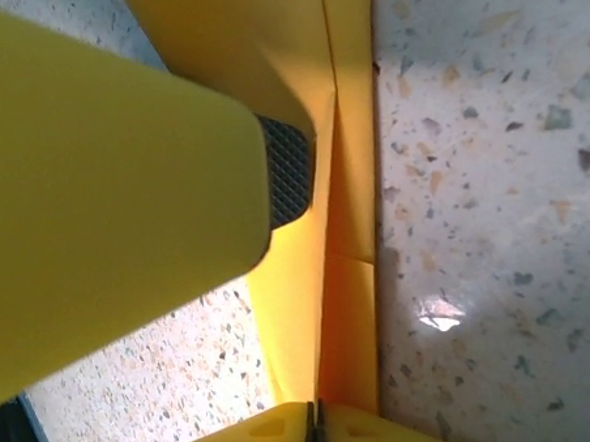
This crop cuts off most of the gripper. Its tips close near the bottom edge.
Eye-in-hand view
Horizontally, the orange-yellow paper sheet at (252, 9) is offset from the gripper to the left.
